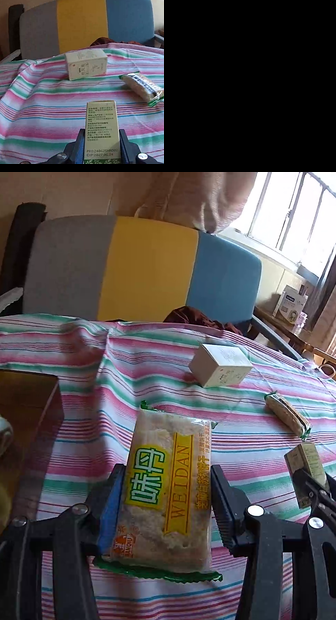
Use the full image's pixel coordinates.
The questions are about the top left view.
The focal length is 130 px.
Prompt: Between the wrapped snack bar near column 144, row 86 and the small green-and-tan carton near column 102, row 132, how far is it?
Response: about 6.1 inches

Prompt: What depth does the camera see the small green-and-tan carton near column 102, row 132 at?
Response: about 4.0 inches

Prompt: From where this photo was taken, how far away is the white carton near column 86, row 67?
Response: about 11.4 inches

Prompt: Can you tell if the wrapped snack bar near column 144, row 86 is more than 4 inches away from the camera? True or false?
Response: true

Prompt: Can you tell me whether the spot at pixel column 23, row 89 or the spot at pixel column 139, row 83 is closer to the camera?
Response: the spot at pixel column 139, row 83

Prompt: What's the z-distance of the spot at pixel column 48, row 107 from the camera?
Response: about 8.9 inches

